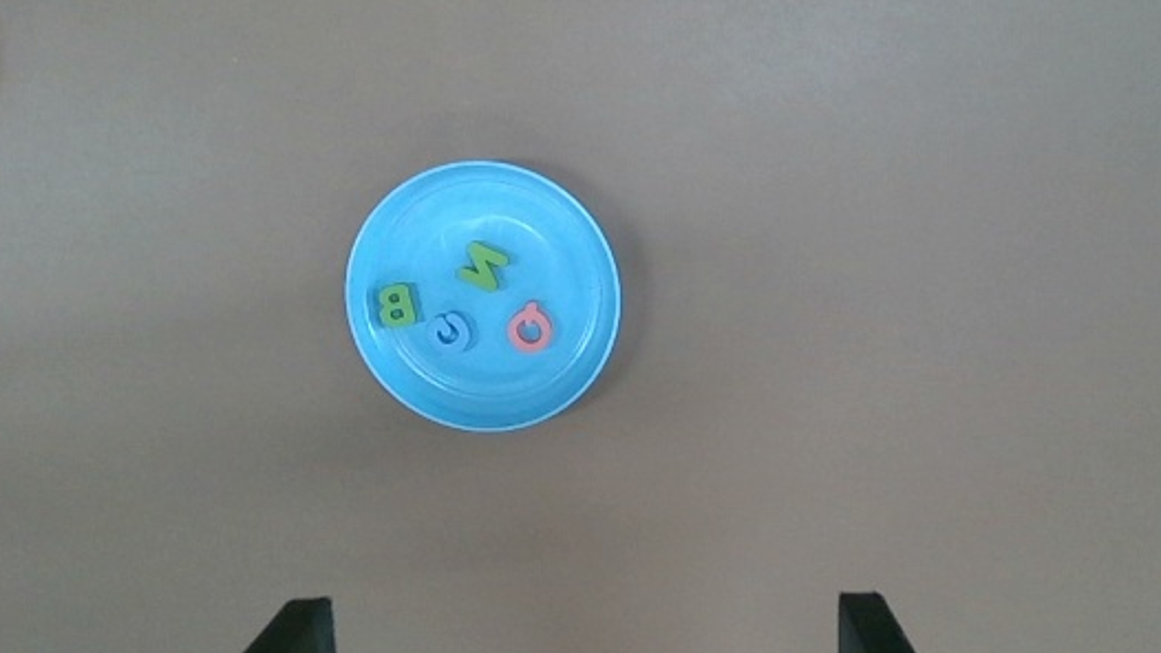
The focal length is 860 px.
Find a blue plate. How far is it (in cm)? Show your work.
Location: (484, 301)
Edge pixels: (345, 296), (619, 296)
Size in the image = 619 - 345 = 274 px
True size ≈ 19.8 cm
Depth = focal length * true size / size in the image = 860 * 19.8 / 274 = 62.1 cm
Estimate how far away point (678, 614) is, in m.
0.68
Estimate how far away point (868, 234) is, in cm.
61.8
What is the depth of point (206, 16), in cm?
60.8
